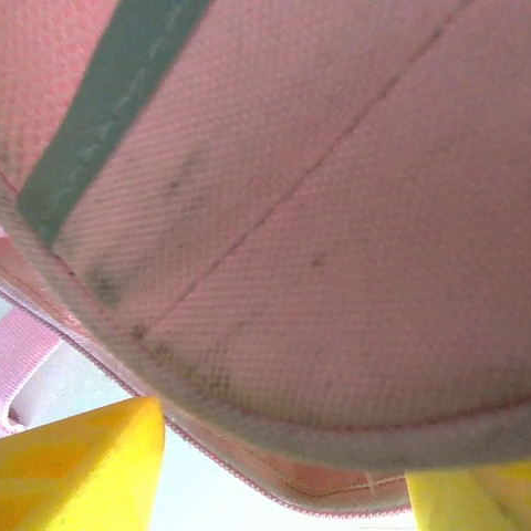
1. What left-right shift would put the TCP in line with the pink strap in m?
Left by 0.112 metres
2. In the direction the fingers point, how far is the pink strap ahead of the jaws in m?
0.079 metres
